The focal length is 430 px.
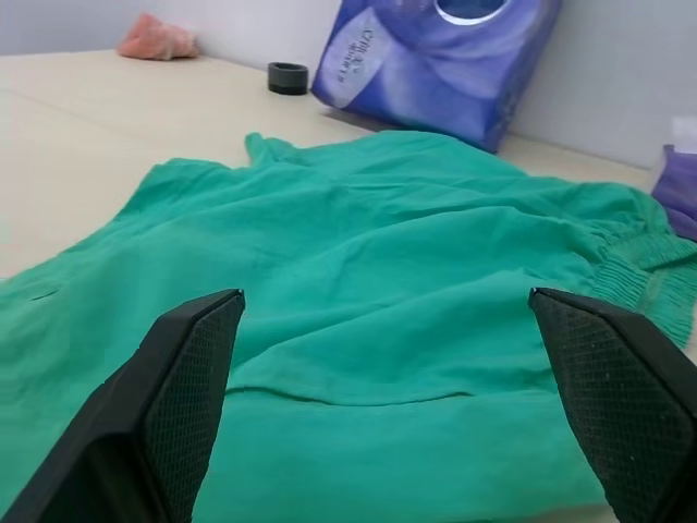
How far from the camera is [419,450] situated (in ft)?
0.499

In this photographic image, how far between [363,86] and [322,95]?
0.059m

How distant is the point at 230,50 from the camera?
76.5 centimetres

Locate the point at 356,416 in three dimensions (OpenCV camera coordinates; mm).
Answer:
(4, 59, 164)

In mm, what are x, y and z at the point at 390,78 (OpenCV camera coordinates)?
(53, -214, 505)

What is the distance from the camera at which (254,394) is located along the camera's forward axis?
166 millimetres

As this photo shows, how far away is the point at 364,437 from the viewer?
0.155m

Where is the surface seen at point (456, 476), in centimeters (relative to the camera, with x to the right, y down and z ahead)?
(3.8, 7.3, 14.6)

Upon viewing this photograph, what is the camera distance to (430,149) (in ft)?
1.508

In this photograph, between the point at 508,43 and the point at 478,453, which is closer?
the point at 478,453

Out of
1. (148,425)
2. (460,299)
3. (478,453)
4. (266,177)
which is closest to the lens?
(148,425)

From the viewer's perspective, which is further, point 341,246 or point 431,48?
point 431,48

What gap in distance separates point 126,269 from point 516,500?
0.653 ft

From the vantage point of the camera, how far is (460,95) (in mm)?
472

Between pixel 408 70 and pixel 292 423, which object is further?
pixel 408 70

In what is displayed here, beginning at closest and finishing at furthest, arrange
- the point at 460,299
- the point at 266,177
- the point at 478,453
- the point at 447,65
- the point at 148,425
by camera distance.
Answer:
the point at 148,425 → the point at 478,453 → the point at 460,299 → the point at 266,177 → the point at 447,65

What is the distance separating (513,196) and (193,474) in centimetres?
31.9

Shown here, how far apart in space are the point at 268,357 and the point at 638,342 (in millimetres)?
139

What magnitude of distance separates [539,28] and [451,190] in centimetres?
24.5

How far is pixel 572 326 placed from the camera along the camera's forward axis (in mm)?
86

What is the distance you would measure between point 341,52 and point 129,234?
386 mm

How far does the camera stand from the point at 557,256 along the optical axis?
293 millimetres

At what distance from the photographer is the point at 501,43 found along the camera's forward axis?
1.492 ft
